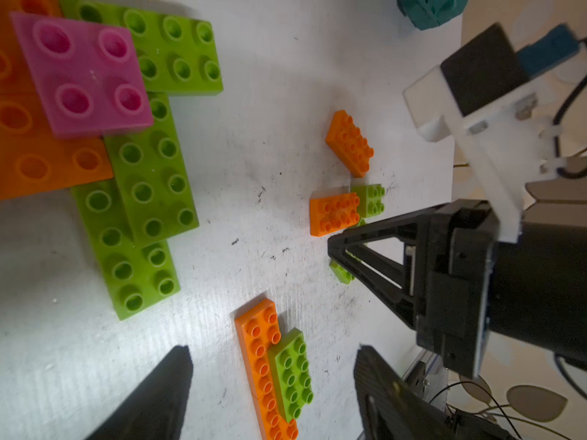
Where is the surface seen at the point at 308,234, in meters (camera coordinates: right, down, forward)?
(0.013, 0.012, 0.224)

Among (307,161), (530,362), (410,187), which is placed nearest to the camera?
(307,161)

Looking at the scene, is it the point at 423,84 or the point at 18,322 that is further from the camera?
the point at 423,84

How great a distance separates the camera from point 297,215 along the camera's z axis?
0.694 feet

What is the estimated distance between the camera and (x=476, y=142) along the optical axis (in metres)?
0.141

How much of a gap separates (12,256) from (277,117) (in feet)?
0.540

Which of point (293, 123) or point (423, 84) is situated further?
point (293, 123)

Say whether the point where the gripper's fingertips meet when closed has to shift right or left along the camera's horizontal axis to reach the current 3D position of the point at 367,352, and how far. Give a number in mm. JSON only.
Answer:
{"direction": "right", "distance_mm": 34}

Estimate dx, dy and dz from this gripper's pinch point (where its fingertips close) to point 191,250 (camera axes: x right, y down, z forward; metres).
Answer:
(-0.055, -0.033, 0.051)

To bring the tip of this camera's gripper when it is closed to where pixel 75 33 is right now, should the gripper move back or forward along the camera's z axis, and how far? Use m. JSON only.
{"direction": "back", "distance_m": 0.024}

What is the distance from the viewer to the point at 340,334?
27.9 centimetres

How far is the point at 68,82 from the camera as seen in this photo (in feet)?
0.234

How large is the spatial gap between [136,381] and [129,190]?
101 mm

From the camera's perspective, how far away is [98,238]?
10.3 cm

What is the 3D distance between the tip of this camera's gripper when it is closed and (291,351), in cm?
11.0

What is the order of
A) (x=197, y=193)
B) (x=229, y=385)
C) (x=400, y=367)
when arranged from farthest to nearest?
1. (x=400, y=367)
2. (x=229, y=385)
3. (x=197, y=193)

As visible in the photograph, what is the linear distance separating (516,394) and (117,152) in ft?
2.819

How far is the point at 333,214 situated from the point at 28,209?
0.199m

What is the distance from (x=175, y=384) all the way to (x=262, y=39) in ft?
0.632

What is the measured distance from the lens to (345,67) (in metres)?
0.239

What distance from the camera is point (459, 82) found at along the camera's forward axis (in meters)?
0.141

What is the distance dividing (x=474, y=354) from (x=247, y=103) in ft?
0.611

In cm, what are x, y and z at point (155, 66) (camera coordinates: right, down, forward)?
(-6.1, -6.3, 10.3)

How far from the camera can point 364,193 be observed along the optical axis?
253mm

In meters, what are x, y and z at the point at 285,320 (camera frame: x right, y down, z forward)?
(-0.007, 0.082, 0.214)

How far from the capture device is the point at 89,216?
10.0 cm
